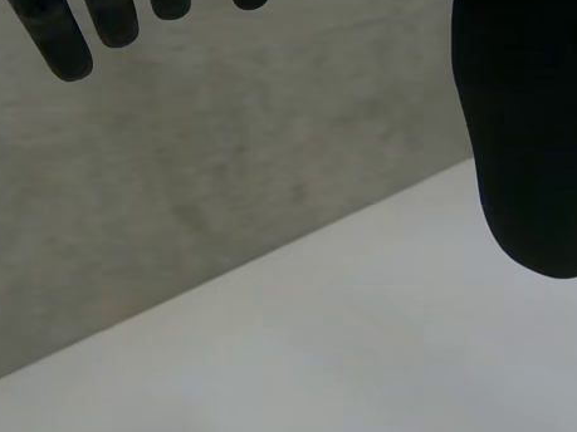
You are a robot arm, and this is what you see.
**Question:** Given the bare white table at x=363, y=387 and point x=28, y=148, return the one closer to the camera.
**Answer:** bare white table at x=363, y=387

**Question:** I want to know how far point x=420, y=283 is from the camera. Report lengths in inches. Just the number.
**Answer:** 21.5

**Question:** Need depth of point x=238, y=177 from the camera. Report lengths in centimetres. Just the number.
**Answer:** 73.8

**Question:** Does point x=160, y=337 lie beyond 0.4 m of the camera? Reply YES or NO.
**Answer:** YES

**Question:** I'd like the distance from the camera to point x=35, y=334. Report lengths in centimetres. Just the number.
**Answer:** 62.5

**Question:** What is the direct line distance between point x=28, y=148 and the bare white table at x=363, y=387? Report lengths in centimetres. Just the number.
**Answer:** 47.9

